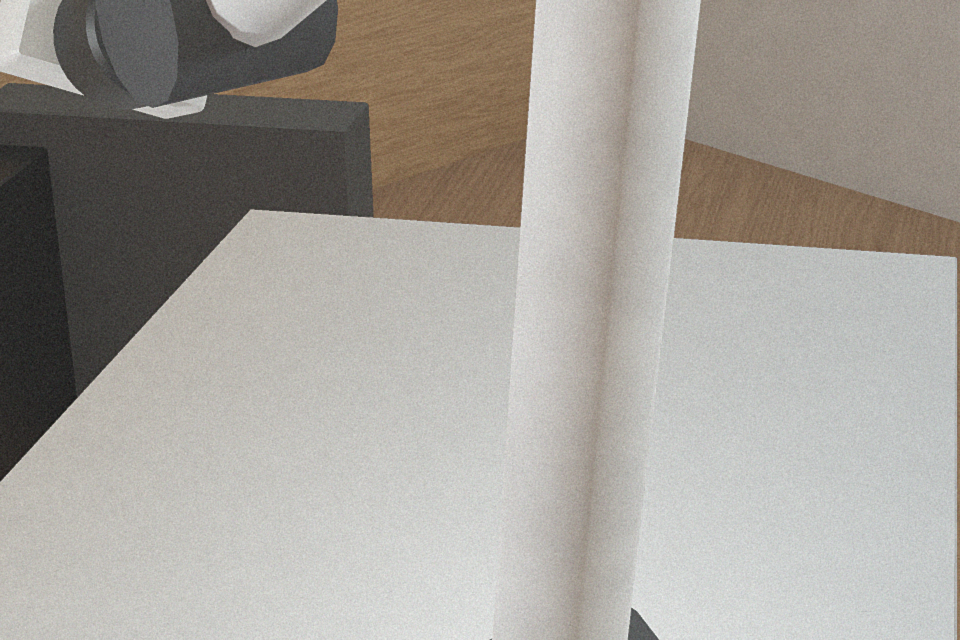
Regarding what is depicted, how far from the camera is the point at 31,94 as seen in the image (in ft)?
9.691

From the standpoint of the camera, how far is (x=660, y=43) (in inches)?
23.70

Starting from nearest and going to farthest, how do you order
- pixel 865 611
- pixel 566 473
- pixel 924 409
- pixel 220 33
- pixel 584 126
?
pixel 584 126, pixel 566 473, pixel 220 33, pixel 865 611, pixel 924 409

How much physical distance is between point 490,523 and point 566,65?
2.327ft

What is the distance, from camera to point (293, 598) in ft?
3.947

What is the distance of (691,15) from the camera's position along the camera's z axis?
0.607 metres

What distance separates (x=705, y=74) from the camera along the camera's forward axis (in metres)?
4.430

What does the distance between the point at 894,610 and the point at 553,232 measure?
24.58 inches

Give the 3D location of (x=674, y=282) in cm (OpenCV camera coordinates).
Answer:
(16.9, -3.3, 164.7)

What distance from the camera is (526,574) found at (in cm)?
71.0

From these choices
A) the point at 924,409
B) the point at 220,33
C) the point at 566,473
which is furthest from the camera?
the point at 924,409

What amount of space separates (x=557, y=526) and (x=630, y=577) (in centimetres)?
4.6

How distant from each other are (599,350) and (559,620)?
0.390 ft

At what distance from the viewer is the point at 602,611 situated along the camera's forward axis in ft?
2.347

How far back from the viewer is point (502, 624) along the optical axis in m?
0.733

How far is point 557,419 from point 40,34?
351 mm

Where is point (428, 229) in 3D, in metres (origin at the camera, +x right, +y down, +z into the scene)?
(-0.048, -0.084, 1.770)

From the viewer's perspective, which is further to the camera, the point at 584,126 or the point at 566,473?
the point at 566,473

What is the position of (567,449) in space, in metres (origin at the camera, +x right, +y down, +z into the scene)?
(0.031, 0.046, 0.675)

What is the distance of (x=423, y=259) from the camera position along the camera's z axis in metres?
1.704

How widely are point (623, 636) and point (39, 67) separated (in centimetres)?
38.3

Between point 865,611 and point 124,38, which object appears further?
point 865,611
